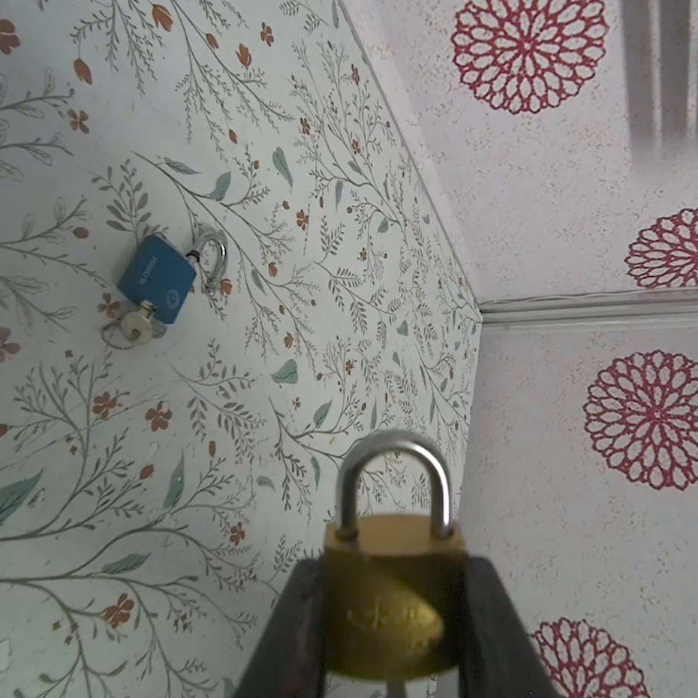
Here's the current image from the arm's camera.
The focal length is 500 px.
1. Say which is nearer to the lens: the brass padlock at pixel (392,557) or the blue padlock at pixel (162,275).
the brass padlock
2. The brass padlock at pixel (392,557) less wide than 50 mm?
yes
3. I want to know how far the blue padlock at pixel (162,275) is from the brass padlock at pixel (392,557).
255 mm
